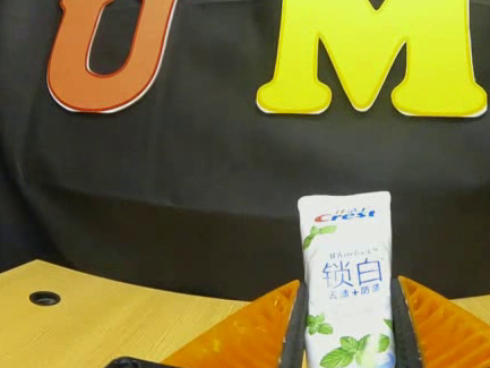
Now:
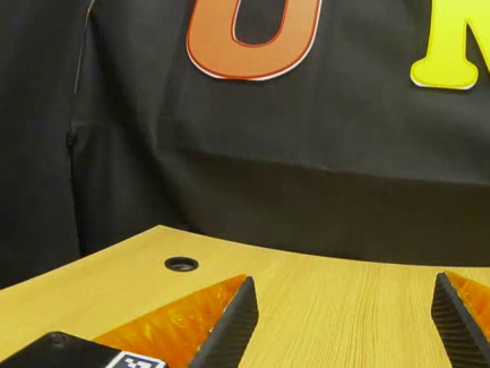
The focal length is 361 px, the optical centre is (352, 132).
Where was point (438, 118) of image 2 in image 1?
[287, 147]
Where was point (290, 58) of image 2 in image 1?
[136, 87]
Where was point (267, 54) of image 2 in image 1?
[116, 84]
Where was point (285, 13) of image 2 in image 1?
[135, 39]
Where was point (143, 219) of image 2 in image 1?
[24, 252]
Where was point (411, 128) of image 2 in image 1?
[256, 158]
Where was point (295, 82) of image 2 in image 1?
[143, 112]
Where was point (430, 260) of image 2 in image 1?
hidden
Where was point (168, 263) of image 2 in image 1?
[33, 297]
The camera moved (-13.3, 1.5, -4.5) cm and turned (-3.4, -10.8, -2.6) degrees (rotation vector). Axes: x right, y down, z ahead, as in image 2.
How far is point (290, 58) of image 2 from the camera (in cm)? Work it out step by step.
Same point in image 1: (136, 87)
Lens distortion: too large to triangulate
Depth by eye ≈ 58.6 cm
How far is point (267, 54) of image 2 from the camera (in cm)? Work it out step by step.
Same point in image 1: (116, 84)
Lens distortion: too large to triangulate
Depth by eye ≈ 58.9 cm
